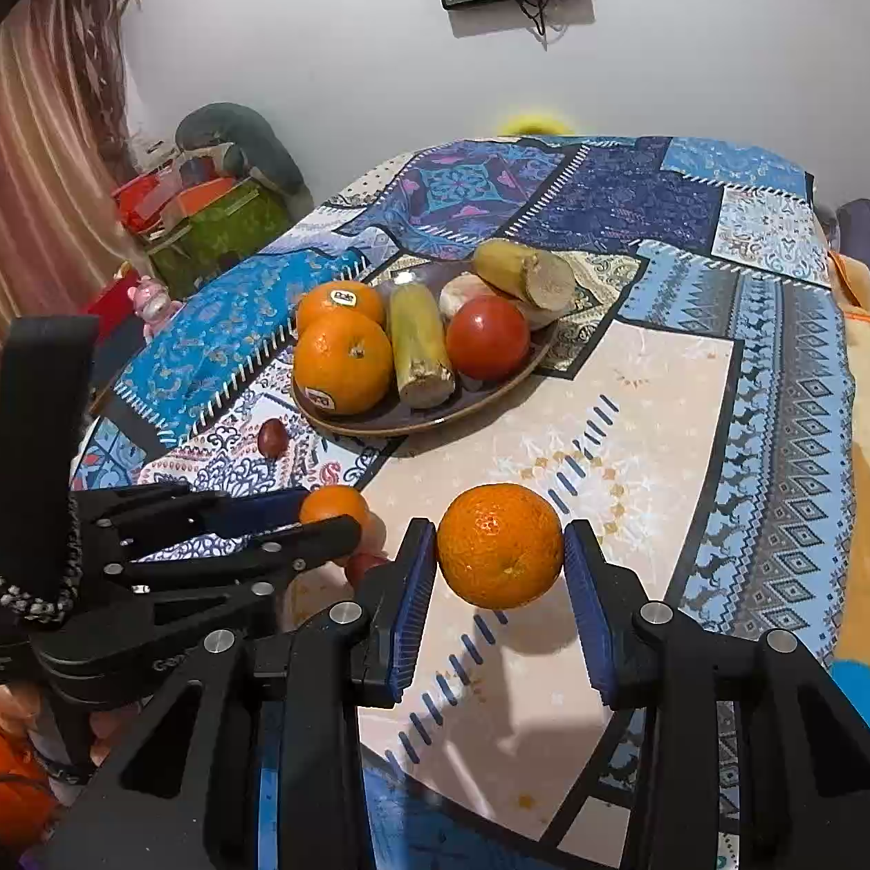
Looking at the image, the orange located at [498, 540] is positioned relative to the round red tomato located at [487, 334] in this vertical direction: down.
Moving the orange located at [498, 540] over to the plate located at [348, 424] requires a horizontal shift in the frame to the left.
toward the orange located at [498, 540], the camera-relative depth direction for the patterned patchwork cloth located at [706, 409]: closer
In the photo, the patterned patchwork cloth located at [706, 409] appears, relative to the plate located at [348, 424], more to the right.
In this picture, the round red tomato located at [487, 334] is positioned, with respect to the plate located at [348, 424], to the right.
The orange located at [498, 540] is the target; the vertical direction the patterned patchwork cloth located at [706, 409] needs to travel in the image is down.
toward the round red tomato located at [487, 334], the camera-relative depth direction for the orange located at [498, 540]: farther
